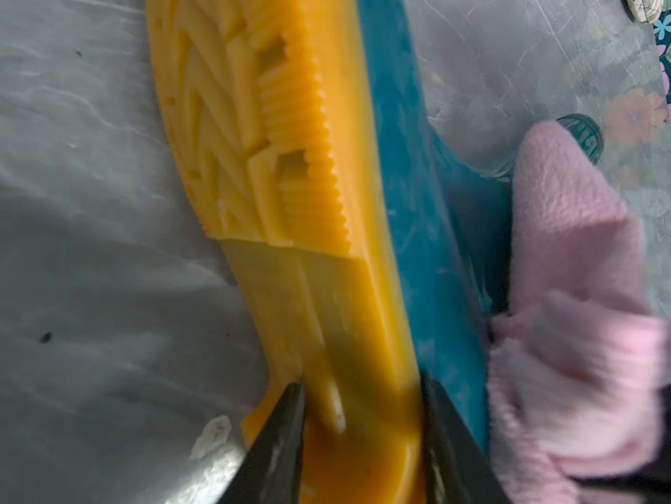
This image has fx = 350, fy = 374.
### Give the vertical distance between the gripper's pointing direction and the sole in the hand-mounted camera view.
9 cm up

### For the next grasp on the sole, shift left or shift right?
Left

